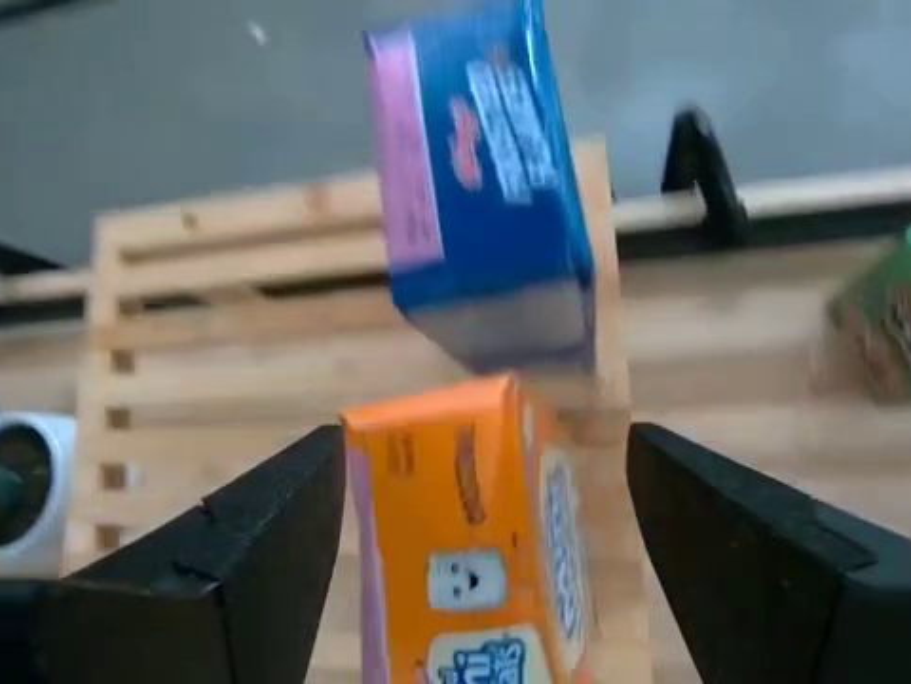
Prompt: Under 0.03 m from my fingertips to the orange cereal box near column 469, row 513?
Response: Yes

